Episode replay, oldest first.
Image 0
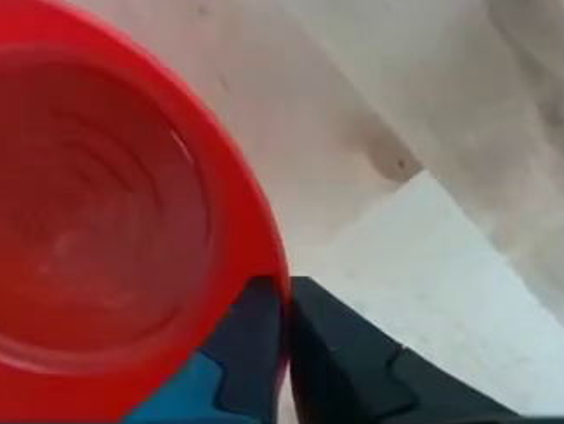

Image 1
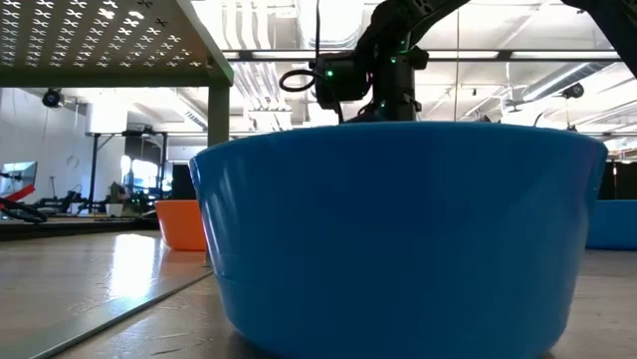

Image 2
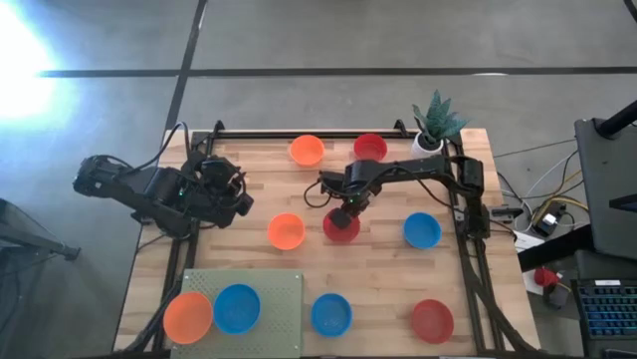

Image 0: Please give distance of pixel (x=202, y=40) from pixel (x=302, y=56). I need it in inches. 0.9
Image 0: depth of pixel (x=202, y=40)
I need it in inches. 5.0
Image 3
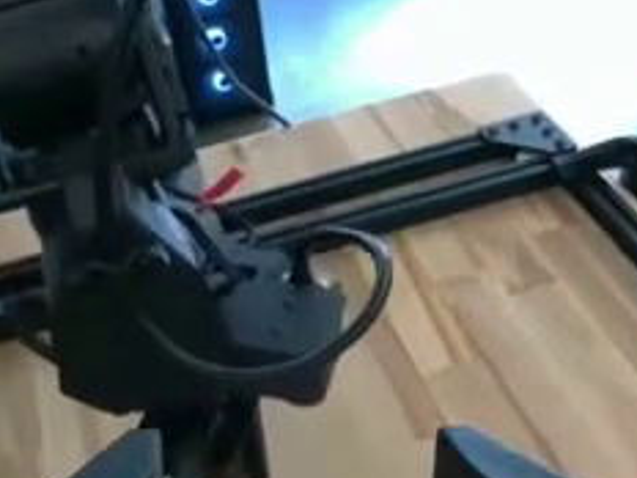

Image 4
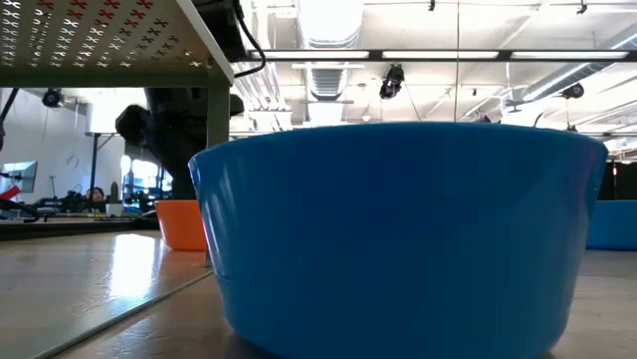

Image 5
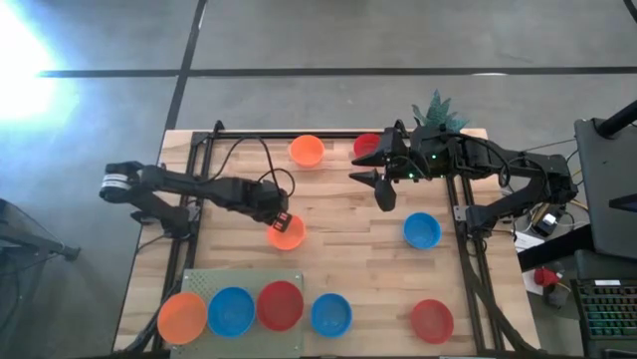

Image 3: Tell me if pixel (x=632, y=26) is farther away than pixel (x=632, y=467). Yes.
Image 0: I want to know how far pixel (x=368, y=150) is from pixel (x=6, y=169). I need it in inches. 3.4
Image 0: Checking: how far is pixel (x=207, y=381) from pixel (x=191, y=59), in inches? 3.3
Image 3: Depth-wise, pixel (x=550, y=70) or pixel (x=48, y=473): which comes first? pixel (x=48, y=473)
